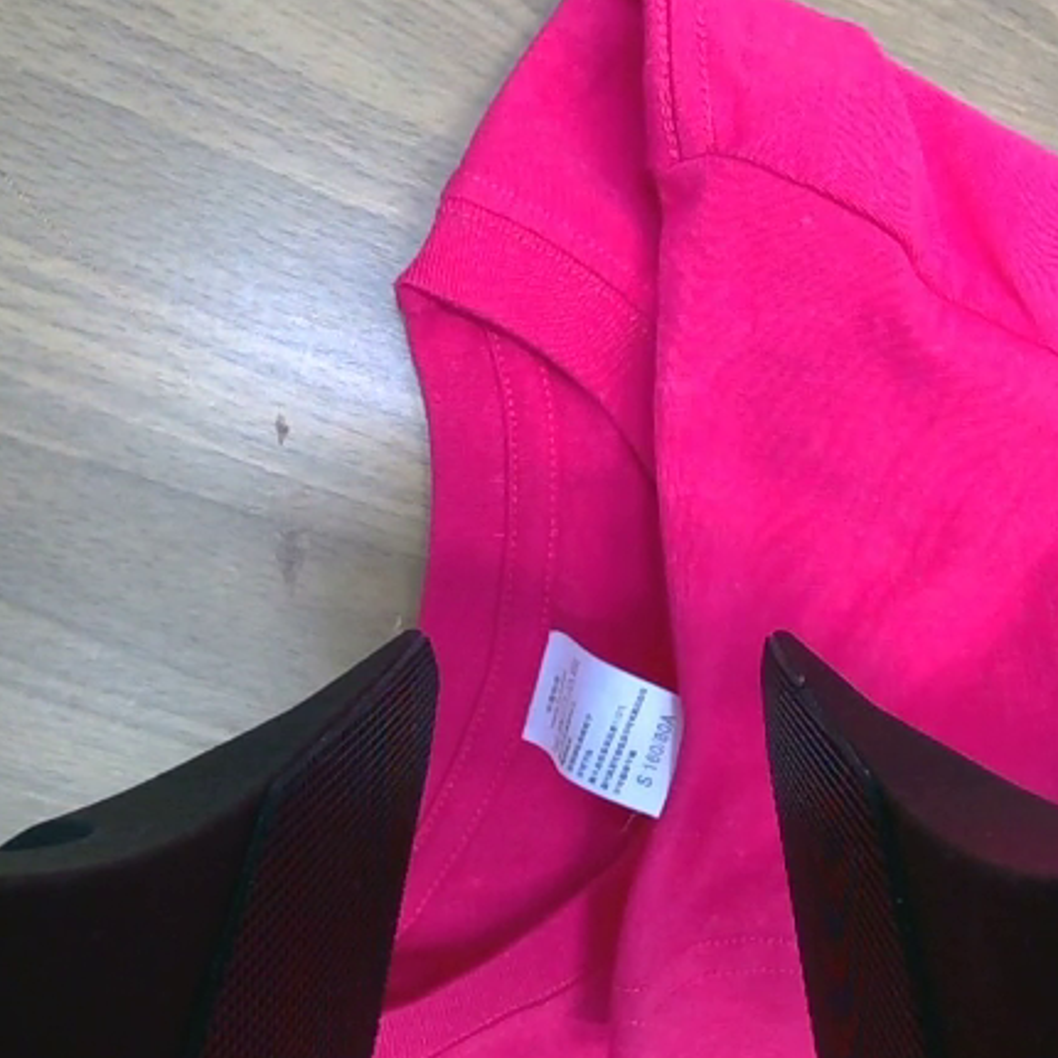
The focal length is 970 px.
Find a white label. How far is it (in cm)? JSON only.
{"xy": [608, 727], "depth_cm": 19.1}
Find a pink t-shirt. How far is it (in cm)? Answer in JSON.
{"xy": [788, 350], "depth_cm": 20.3}
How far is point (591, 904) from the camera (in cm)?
21.2
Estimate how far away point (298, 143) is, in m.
0.192
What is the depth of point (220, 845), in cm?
7.4
